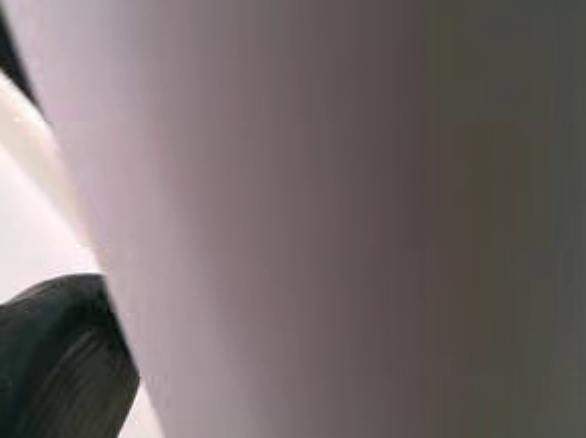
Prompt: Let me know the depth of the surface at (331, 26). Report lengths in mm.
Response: I'd estimate 44 mm.

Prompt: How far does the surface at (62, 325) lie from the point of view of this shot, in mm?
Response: It's 75 mm away.

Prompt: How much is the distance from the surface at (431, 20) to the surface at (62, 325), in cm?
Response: 4.7 cm or so.

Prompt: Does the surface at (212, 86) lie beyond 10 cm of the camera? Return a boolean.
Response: False

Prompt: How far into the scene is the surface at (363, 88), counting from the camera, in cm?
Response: Estimated at 4.6 cm.

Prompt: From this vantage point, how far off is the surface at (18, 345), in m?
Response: It's 0.072 m away.

